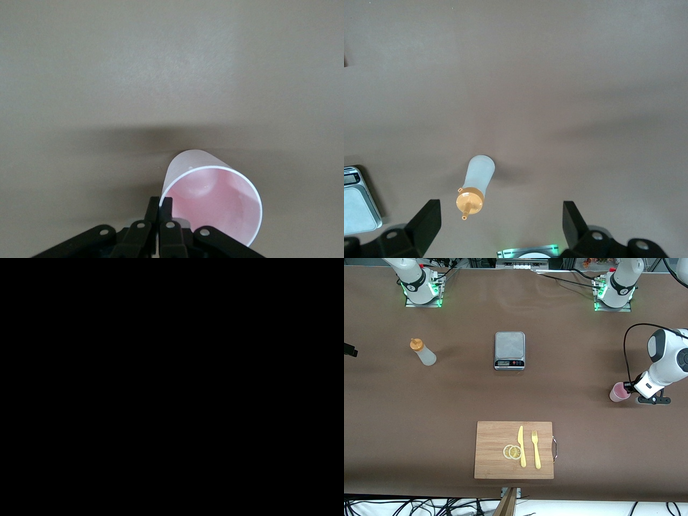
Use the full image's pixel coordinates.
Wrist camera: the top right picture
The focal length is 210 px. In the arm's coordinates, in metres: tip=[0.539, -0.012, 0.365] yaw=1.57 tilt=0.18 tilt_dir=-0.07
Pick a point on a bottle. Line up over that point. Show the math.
Bottle: at (476, 182)
Where the gripper would land: (513, 110)
Gap right in the picture ≈ -0.080 m
Gap up in the picture ≈ -0.132 m
Picture right, in the arm's axes = (cos(yaw), sin(yaw)) = (cos(1.57), sin(1.57)) = (0.001, 1.000)
Picture up, in the arm's axes = (-sin(yaw), cos(yaw)) = (-1.000, 0.001)
Move = gap right * picture right + gap up * picture up = -0.080 * (0.001, 1.000) + (-0.132) * (-1.000, 0.001) = (0.132, -0.080) m
Goal = tip + move = (0.539, -0.012) + (0.132, -0.080) = (0.671, -0.092) m
Length of the move = sqrt(0.132^2 + (-0.080)^2) = 0.154 m
Lined up before the move (within 0.02 m)? 0.154 >= 0.02, so no
